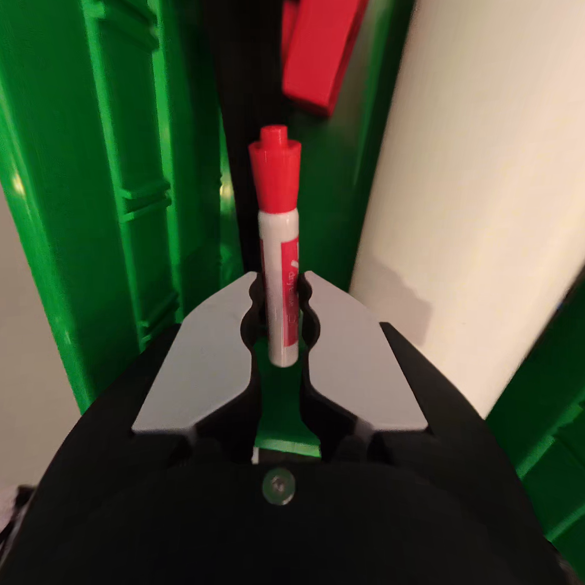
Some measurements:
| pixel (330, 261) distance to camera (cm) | 16.3 |
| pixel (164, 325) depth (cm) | 11.7 |
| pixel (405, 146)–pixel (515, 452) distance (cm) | 18.3 |
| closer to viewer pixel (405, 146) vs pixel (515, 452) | pixel (405, 146) |
